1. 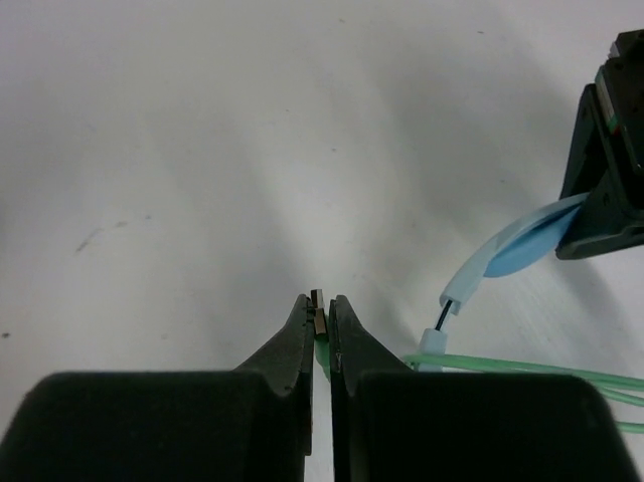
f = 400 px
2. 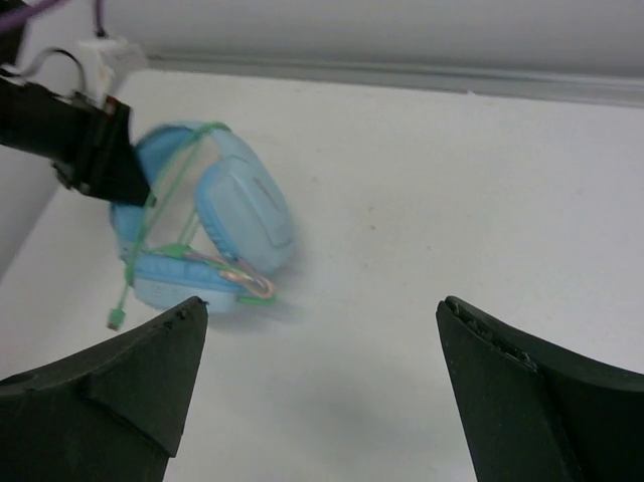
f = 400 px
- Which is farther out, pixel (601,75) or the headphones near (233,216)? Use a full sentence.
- Between the headphones near (233,216) and pixel (601,75), the one that lies farther from the camera is pixel (601,75).
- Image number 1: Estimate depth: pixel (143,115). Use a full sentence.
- Along the camera's viewing axis, pixel (143,115) is 0.313 metres out.
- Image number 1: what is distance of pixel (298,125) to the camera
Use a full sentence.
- From where the picture was taken, pixel (298,125) is about 0.310 metres away.
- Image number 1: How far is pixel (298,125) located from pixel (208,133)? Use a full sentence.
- distance from pixel (298,125) to pixel (208,133) is roughly 0.071 metres
